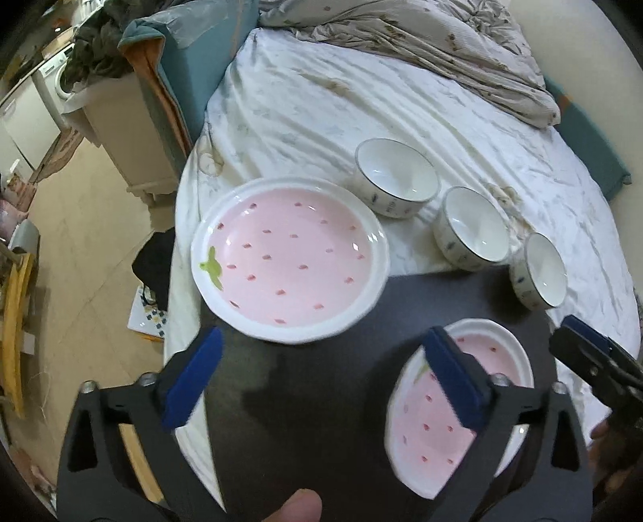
- Let me know the depth of the point at (401, 74).
- 55 centimetres
- Tell me how much more distant the white sheet located at (321, 104) is than the point at (208, 145).
- 9 centimetres
- Can you see a dark board? Reply YES or NO.
- YES
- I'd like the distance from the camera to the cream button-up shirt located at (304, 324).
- no cream button-up shirt in view
